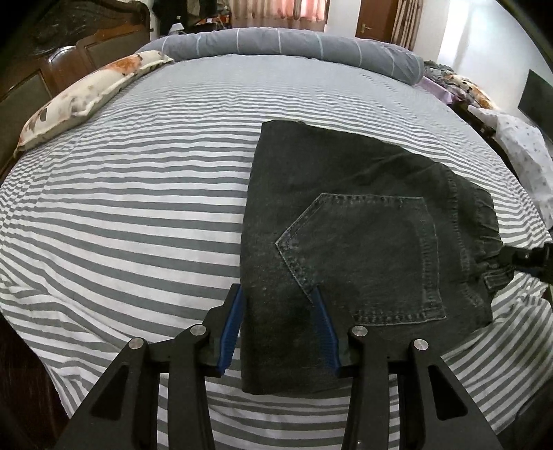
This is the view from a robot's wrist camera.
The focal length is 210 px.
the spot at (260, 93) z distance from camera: 34.3 centimetres
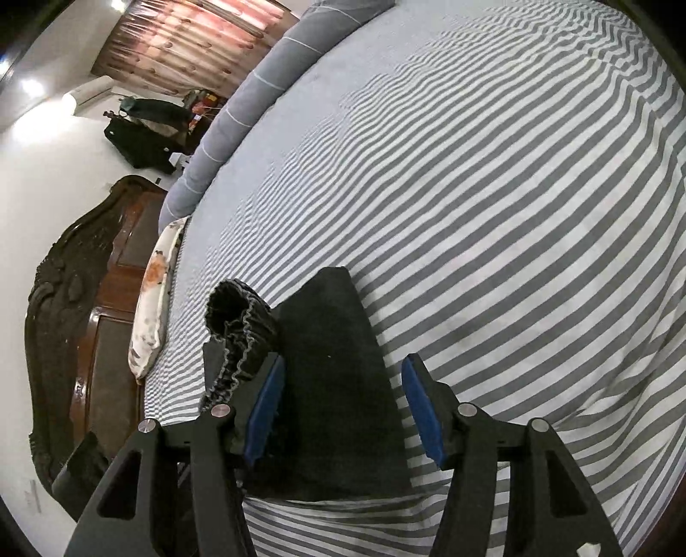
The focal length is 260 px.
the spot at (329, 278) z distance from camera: 21.7 centimetres
